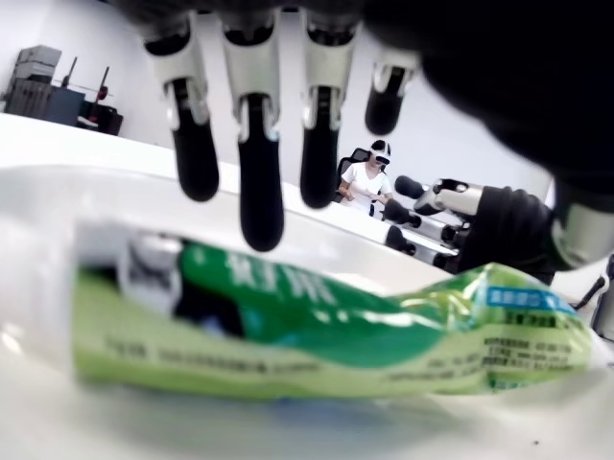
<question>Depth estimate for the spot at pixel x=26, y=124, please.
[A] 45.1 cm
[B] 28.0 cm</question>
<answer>A</answer>
